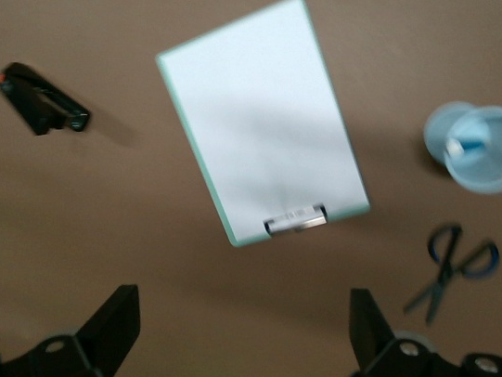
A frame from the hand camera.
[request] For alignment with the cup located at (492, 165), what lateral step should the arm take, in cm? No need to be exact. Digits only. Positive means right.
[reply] 28
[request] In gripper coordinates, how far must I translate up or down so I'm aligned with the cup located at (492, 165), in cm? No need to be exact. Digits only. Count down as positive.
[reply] -3
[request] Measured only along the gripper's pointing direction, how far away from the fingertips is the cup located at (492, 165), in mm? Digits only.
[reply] 273
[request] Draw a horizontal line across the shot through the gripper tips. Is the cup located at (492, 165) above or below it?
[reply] above
